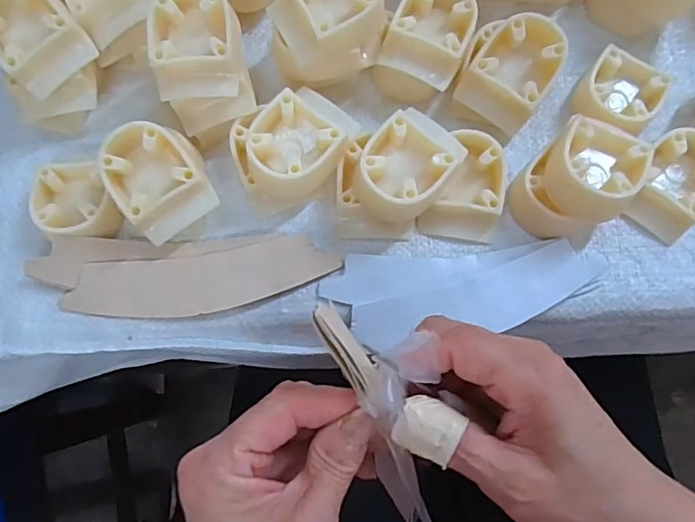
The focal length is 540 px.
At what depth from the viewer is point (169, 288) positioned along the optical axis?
304mm

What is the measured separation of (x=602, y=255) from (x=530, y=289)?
0.161 feet

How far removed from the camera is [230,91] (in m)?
0.30

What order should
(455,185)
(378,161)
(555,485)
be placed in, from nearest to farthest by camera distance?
1. (555,485)
2. (378,161)
3. (455,185)

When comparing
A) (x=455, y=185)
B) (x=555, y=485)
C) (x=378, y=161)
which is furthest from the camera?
(x=455, y=185)

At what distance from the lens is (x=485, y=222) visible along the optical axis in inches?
12.57

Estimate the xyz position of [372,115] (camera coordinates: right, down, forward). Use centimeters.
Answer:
(1.6, -9.2, 34.3)

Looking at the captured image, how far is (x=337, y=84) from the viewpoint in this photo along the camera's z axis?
347mm

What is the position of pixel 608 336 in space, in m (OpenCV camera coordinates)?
(0.163, 0.047, 0.342)

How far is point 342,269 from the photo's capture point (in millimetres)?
312

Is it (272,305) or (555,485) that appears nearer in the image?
(555,485)

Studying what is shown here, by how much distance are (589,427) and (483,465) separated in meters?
0.04

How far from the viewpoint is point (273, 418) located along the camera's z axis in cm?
20.9

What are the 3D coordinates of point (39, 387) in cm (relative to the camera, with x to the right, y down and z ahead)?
(-19.2, 7.9, 33.4)

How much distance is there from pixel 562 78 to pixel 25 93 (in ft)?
1.08

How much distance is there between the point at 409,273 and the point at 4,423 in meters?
0.43

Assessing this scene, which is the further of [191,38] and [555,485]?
[191,38]

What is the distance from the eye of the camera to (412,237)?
32.0 cm

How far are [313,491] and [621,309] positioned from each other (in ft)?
0.69

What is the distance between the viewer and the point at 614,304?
1.024ft

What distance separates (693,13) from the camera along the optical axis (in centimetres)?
36.0

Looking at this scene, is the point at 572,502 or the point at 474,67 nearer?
the point at 572,502

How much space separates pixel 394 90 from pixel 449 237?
10.2cm
